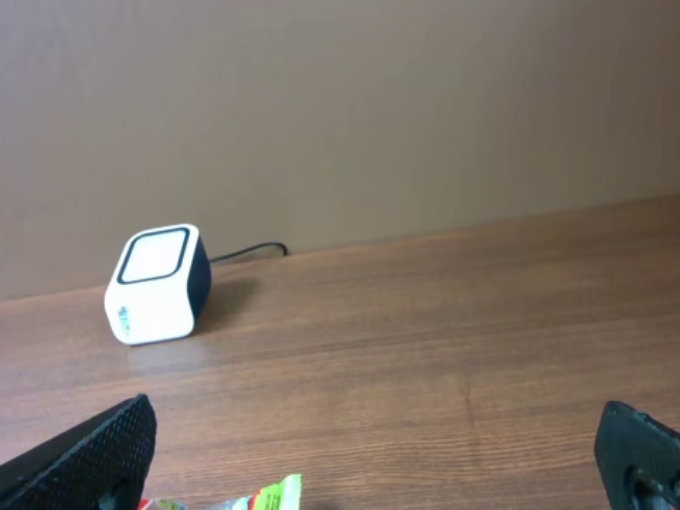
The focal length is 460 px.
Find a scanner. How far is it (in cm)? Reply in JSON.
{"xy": [157, 285], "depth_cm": 47.0}
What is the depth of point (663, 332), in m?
0.370
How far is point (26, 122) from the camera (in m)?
0.550
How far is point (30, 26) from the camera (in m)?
0.505
